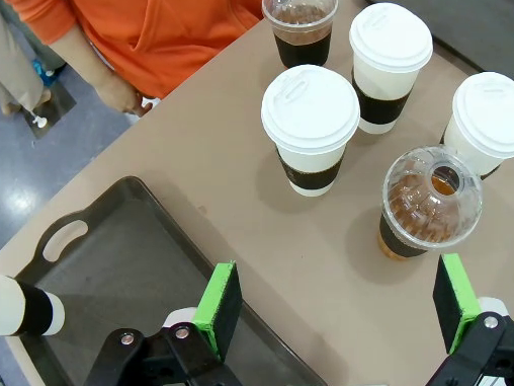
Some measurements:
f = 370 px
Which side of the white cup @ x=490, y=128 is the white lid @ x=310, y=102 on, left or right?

Left.

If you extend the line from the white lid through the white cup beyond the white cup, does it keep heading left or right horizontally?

Right.

